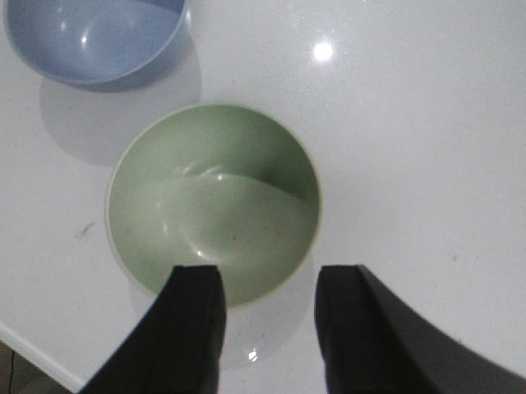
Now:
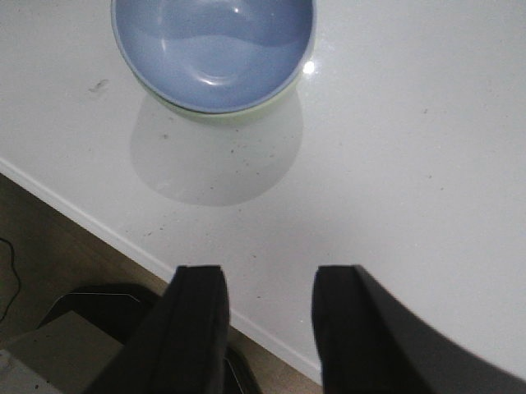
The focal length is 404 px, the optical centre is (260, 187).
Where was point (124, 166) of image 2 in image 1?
[115, 329]
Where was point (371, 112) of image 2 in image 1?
[390, 257]
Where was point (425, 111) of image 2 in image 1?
[453, 254]
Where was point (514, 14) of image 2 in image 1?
out of view
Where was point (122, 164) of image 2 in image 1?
[113, 327]
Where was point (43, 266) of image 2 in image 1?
hidden
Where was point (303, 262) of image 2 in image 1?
out of view
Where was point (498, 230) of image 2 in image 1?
out of view
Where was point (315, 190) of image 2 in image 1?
hidden
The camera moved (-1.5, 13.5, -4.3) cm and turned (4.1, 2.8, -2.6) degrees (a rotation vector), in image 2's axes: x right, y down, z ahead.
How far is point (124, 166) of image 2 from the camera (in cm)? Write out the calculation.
Match in image 1: (115, 329)
Lens distortion: small
Without the rotation = (115, 329) rotated by (-4.1, -2.8, 2.6) degrees = (80, 358)
Shift in y = 358 - 166 = 192 px
Pixels from centre = 358 - 187 = 171 px
Depth = (focal length × move down - pixels from centre × move ahead) / shift = (404 × 13.5 - 171 × (-4.3)) / 192 = (5454 - (-735.3)) / 192 = 6189.3 / 192 = 32.2 cm
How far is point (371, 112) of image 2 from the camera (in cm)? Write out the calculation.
Match in image 1: (390, 257)
Lens distortion: small
Without the rotation = (390, 257) rotated by (-4.1, -2.8, 2.6) degrees = (366, 291)
Shift in y = 291 - 112 = 179 px
Pixels from centre = 291 - 187 = 104 px
Depth = (focal length × move down - pixels from centre × move ahead) / shift = (404 × 13.5 - 104 × (-4.3)) / 179 = (5454 - (-447.2)) / 179 = 5901.2 / 179 = 33.0 cm
